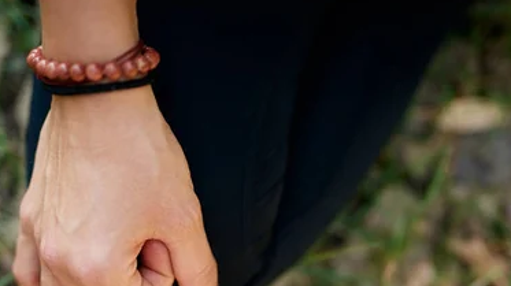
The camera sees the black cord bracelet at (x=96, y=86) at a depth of 38.3 centimeters.
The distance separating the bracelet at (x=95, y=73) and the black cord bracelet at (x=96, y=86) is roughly 0.7 centimeters.
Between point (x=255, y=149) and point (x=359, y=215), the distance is 26.9 centimeters.
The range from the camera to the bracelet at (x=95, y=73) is 38.1 centimeters.
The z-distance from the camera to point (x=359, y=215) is 72.0 centimeters.
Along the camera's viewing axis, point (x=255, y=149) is 47.2 centimeters out.
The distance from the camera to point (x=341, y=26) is 52.5 centimeters.
